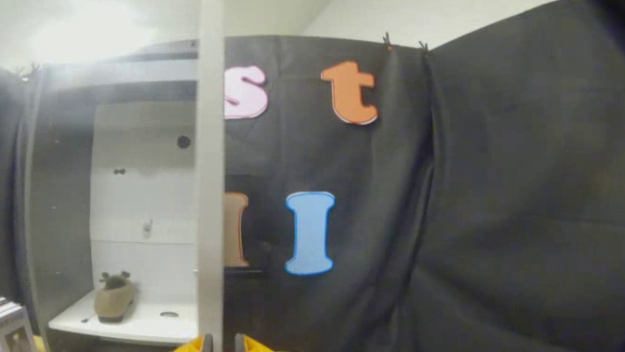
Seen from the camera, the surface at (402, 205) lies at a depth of 88.2cm.
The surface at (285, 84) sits 88.8cm from the camera.
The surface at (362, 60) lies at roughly 91.6cm from the camera.
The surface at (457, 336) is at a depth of 69.8cm.
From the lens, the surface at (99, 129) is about 69.7cm away.
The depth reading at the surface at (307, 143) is 88.4cm.
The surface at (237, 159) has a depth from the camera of 85.9cm.
